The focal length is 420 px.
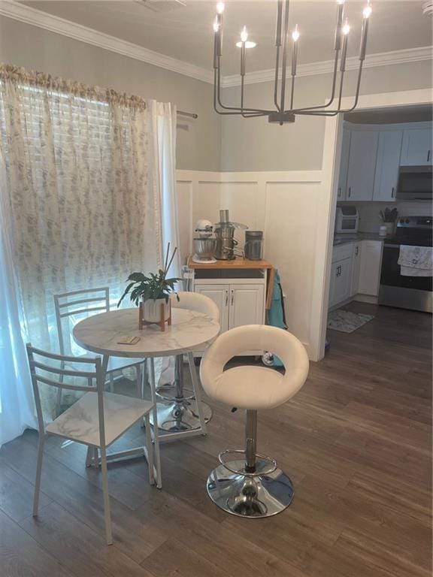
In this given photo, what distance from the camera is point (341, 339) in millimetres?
4590

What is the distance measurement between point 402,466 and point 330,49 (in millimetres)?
2910

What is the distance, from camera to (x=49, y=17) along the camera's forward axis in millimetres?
2588

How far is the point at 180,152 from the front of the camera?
148 inches

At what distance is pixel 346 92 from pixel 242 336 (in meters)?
2.32

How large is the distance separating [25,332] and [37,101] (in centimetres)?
145

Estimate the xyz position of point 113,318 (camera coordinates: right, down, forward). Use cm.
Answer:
(-63, 18, 259)

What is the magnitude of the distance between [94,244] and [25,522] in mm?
1798

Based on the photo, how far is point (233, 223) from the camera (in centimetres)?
382

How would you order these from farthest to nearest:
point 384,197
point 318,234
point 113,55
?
point 384,197 > point 318,234 > point 113,55

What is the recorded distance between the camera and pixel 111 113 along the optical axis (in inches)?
118

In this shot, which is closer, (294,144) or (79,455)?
(79,455)

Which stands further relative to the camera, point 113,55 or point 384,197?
point 384,197

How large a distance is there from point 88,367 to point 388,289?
14.1ft

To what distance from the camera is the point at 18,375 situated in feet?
8.98

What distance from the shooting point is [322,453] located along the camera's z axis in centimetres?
262

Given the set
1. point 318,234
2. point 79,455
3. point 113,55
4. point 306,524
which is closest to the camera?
point 306,524

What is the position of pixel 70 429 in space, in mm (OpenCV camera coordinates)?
(-695, 670, 2002)

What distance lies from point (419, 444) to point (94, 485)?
2.03 m

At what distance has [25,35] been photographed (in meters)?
2.53

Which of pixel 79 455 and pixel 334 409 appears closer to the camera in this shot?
pixel 79 455

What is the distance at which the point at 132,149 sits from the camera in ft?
10.5

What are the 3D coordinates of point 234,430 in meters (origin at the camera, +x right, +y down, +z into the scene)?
(0.12, 0.96, 2.85)
